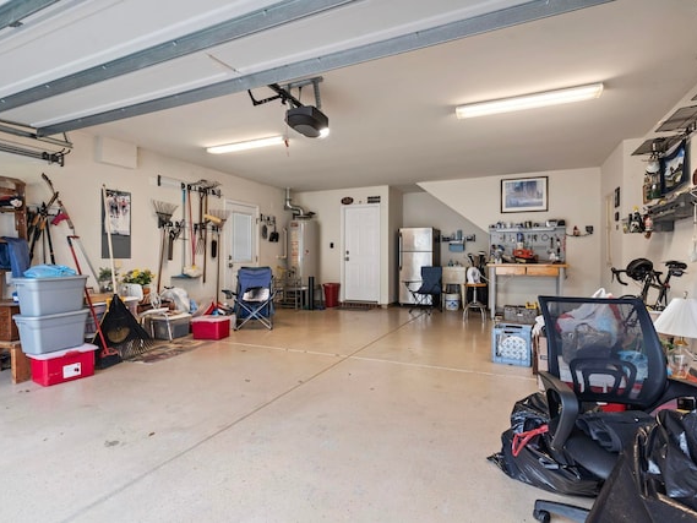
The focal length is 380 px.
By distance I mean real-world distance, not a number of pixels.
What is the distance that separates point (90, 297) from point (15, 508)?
271 cm

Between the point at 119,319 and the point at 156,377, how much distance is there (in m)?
1.03

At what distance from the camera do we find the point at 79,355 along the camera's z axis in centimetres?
336

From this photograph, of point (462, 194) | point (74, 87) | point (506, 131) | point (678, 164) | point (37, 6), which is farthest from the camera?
point (462, 194)

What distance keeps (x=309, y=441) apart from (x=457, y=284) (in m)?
5.98

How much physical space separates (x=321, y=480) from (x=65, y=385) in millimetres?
2612

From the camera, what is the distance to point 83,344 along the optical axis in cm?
353

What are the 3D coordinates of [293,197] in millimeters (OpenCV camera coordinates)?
(-1242, -1437, 8494)

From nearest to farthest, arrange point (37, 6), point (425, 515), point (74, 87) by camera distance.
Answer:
point (425, 515) < point (37, 6) < point (74, 87)

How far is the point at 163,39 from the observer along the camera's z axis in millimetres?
2326

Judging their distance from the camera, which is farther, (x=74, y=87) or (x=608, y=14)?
(x=74, y=87)

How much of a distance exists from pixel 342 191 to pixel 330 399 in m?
5.87

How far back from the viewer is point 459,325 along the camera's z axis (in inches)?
232

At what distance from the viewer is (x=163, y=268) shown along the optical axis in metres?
5.44

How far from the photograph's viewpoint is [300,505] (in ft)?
5.43

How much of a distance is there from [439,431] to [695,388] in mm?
1293

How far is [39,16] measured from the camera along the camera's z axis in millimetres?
2109

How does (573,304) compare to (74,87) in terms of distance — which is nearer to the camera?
(573,304)

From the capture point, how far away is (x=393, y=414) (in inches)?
102

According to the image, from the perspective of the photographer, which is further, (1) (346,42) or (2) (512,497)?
(1) (346,42)

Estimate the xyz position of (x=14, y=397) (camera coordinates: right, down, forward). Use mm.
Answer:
(-2571, 1045, 2899)

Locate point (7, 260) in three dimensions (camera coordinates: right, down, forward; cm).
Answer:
(-328, -1, 363)

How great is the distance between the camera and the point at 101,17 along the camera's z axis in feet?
6.98
